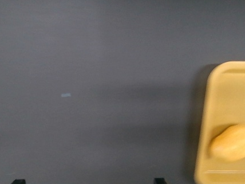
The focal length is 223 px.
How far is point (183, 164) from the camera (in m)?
0.48
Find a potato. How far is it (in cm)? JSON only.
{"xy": [234, 142], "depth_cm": 41.9}
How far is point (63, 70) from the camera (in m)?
0.42
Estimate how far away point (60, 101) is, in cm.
44.2
